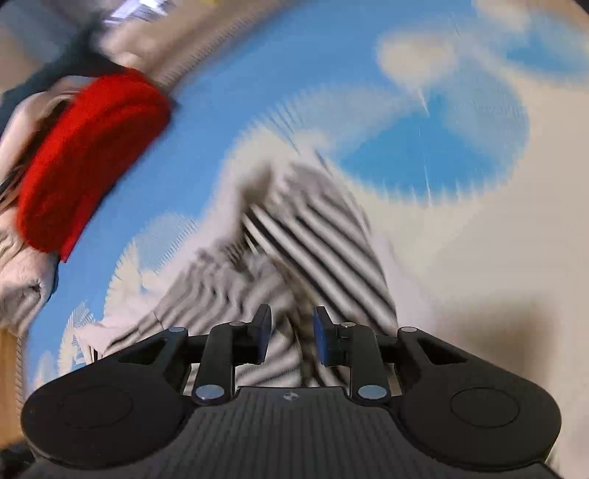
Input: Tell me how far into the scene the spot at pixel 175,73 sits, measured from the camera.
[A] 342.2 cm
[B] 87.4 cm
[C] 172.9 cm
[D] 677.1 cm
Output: B
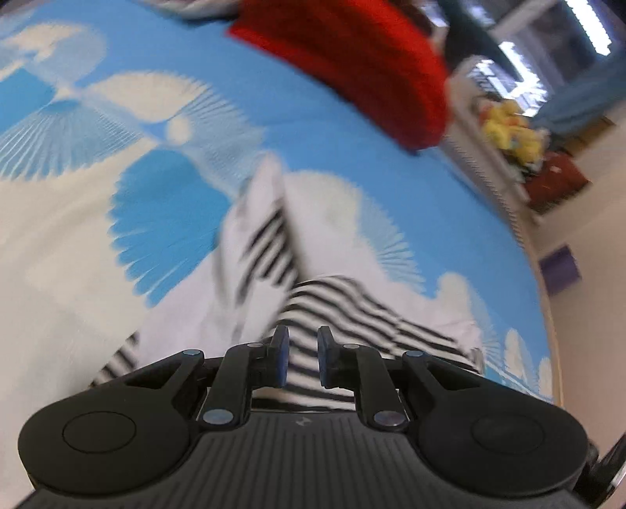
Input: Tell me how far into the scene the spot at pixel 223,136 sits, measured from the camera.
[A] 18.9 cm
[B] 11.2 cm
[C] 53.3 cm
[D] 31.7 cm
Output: D
